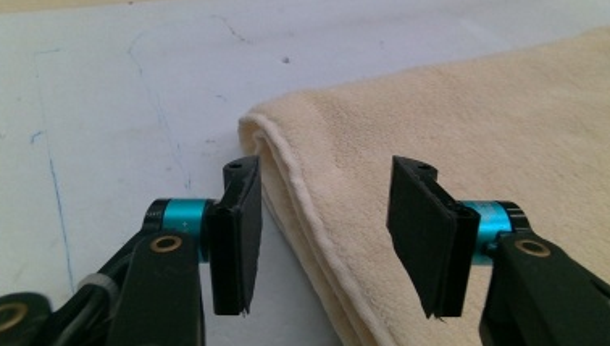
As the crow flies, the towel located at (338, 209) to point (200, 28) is eighteen centimetres.
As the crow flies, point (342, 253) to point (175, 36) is nineteen centimetres.
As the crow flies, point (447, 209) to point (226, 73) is eighteen centimetres.
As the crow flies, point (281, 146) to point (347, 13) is twenty centimetres.
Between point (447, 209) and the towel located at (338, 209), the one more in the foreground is point (447, 209).
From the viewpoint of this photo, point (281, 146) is fifteen centimetres away.
